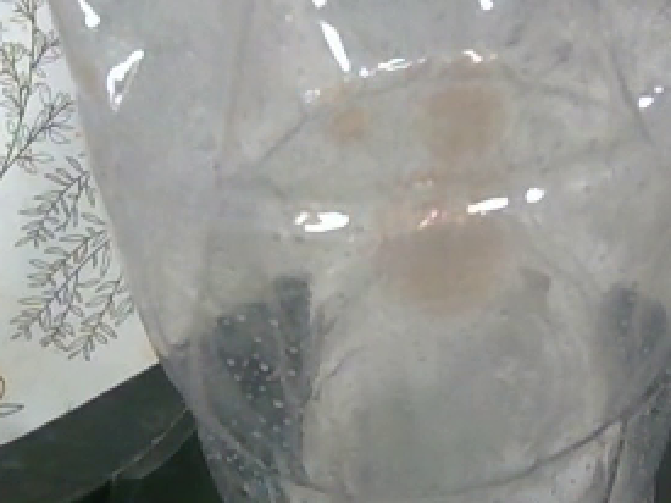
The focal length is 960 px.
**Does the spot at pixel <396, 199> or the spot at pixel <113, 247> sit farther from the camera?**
spot at pixel <113, 247>

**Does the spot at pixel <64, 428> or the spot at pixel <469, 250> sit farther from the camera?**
spot at pixel <64, 428>

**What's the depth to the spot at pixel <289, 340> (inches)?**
2.8

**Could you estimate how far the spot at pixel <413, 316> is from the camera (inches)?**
2.8

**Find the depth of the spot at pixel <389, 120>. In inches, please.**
2.7

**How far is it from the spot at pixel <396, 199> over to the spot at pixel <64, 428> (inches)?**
1.8

